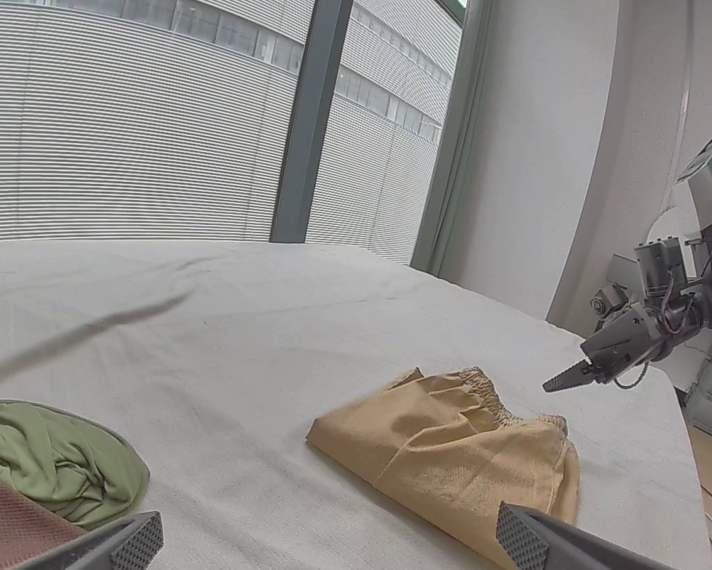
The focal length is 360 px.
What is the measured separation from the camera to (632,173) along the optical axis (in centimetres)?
216.4

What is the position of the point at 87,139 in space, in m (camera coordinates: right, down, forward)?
(-0.804, -0.476, 0.902)

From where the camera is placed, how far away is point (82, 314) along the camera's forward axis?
444 mm

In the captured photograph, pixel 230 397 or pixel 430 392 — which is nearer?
pixel 230 397

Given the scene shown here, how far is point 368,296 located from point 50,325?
0.705 meters

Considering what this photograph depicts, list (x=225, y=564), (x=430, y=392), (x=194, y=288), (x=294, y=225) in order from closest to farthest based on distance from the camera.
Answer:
(x=225, y=564) → (x=430, y=392) → (x=194, y=288) → (x=294, y=225)

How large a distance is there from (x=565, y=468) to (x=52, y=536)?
45.7cm

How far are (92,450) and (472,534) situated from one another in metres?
0.297

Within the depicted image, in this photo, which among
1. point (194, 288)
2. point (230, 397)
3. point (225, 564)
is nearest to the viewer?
point (225, 564)

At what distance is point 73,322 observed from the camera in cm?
41.2

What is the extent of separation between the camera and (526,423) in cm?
36.9

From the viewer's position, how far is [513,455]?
30.0 cm

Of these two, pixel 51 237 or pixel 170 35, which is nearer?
pixel 51 237

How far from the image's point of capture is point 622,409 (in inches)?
23.20

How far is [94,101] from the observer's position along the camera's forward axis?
2.907ft

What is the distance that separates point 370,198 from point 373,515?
179.4 cm

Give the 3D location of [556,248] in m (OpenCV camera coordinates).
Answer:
(1.146, -0.232, 1.945)

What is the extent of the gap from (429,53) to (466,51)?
0.235 meters

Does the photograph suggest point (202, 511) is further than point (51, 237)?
No

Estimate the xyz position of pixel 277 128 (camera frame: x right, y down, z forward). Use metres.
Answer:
(-0.323, -0.671, 1.467)

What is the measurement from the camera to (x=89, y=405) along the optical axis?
28.2cm

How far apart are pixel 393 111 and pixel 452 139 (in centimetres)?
40.7

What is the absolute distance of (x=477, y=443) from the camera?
0.976 ft
